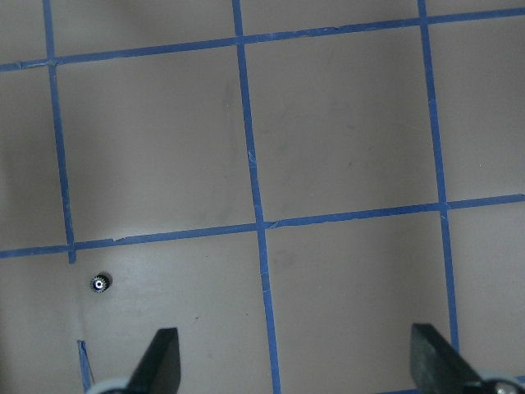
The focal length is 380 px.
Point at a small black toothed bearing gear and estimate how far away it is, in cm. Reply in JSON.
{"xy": [101, 282], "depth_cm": 48.9}
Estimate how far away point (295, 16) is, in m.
0.487
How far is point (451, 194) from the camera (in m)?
0.493
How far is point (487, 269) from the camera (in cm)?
49.6
